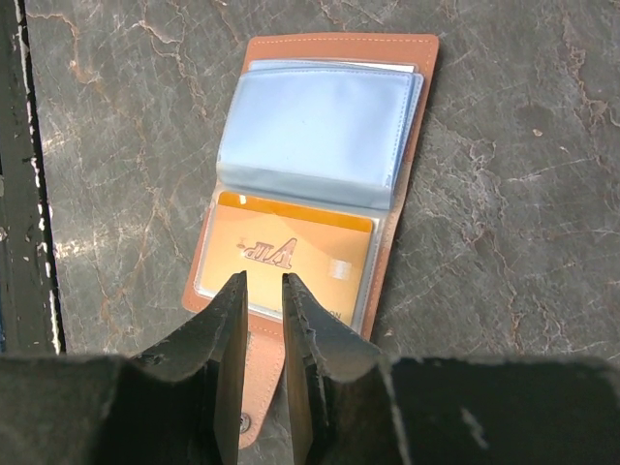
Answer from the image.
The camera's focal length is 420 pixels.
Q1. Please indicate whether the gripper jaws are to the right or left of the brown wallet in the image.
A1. left

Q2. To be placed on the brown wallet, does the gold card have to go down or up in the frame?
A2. up

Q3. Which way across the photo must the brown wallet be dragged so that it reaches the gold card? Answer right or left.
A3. left

